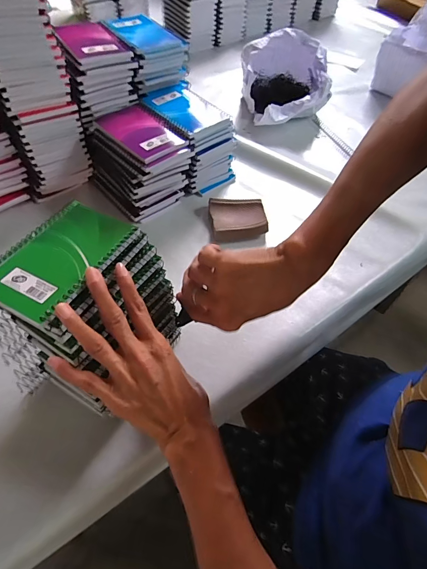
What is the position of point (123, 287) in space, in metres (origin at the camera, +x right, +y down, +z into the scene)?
(-0.083, 0.003, 0.310)

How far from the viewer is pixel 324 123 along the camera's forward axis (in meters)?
0.758

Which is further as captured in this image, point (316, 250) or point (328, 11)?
point (328, 11)

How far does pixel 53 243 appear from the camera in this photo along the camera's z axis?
327 mm

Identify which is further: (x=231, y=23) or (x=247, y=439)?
(x=231, y=23)

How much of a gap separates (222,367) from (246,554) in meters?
0.191

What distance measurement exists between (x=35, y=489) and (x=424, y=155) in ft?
1.580

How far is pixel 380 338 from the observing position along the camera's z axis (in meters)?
1.381

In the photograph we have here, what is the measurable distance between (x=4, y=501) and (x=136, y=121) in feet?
1.669

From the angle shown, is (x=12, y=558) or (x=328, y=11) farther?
(x=328, y=11)

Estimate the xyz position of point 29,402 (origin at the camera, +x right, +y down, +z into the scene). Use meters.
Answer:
(-0.199, 0.128, 0.363)

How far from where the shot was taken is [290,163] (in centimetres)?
64.9

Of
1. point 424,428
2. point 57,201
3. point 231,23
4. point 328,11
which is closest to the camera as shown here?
point 424,428

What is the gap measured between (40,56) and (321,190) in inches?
18.13

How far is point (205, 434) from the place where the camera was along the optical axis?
0.285 meters

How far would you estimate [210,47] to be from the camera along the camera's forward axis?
98.4 cm

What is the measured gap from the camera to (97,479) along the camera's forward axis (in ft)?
1.089

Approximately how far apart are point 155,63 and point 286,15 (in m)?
0.794

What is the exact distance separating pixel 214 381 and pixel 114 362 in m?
0.144

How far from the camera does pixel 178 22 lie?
941mm

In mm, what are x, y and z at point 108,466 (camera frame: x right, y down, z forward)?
(-108, 187, 339)

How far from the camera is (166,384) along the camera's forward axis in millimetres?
289

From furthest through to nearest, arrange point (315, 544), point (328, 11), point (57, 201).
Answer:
point (328, 11) > point (57, 201) > point (315, 544)
